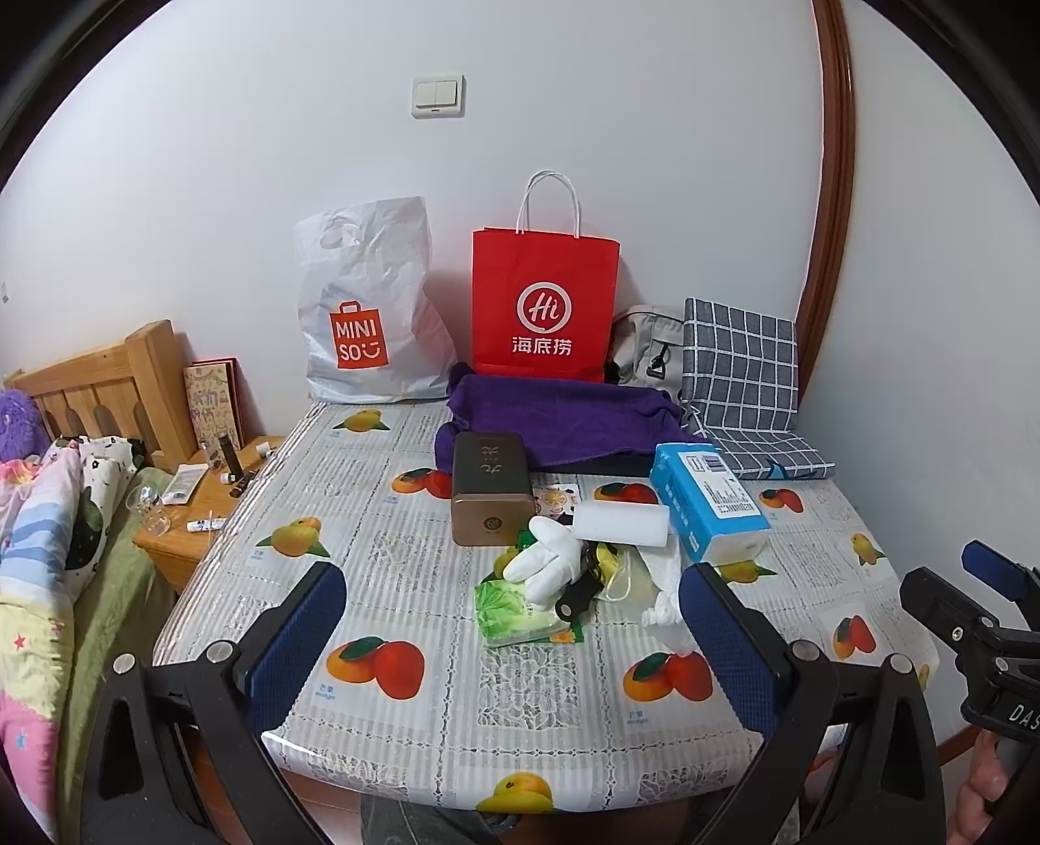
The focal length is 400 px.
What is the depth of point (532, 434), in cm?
57.5
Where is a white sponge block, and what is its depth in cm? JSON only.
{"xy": [624, 524], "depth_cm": 31.8}
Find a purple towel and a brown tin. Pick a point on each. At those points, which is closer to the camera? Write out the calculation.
Purple towel: pixel (559, 422), depth ≈ 61.2 cm
Brown tin: pixel (488, 487), depth ≈ 38.5 cm
Comparison: 38.5 < 61.2
Answer: brown tin
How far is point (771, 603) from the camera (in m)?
0.340
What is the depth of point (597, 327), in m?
0.620
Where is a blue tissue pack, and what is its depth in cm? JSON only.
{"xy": [708, 500], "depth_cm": 39.3}
